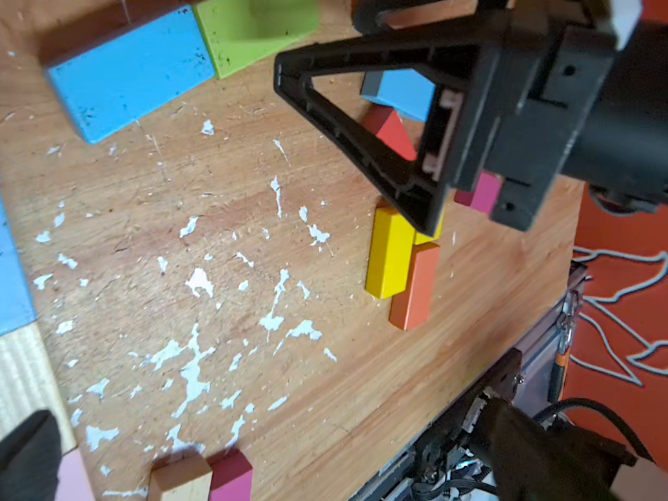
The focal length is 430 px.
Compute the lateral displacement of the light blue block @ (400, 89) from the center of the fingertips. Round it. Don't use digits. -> seven centimetres to the right
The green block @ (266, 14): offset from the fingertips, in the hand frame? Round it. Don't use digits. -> zero centimetres to the left, seven centimetres up and fourteen centimetres forward
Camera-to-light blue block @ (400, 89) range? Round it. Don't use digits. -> twenty-six centimetres
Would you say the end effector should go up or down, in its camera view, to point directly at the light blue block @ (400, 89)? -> up
